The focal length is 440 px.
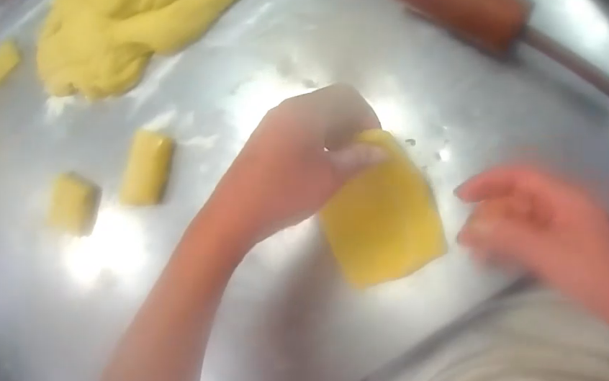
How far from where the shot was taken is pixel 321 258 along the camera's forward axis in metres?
0.409

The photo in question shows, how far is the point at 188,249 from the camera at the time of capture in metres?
0.279

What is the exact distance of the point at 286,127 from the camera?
0.951 feet

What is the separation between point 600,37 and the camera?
344mm

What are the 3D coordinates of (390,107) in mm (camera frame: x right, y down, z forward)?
(79, -79, 410)

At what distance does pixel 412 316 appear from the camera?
0.381 metres

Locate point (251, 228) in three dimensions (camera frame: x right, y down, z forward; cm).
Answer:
(-3.4, 2.4, 28.2)

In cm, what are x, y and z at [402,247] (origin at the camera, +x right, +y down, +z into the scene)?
(8.6, 5.0, 38.2)

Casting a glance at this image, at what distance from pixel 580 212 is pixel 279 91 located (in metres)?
0.302

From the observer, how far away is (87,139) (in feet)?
1.734

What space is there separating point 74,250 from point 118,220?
3.71 inches

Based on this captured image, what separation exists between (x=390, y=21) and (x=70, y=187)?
44.3cm

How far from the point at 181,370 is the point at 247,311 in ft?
0.490

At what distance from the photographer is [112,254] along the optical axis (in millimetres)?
510

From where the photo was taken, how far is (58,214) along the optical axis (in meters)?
0.544

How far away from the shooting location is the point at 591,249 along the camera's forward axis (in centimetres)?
22.9
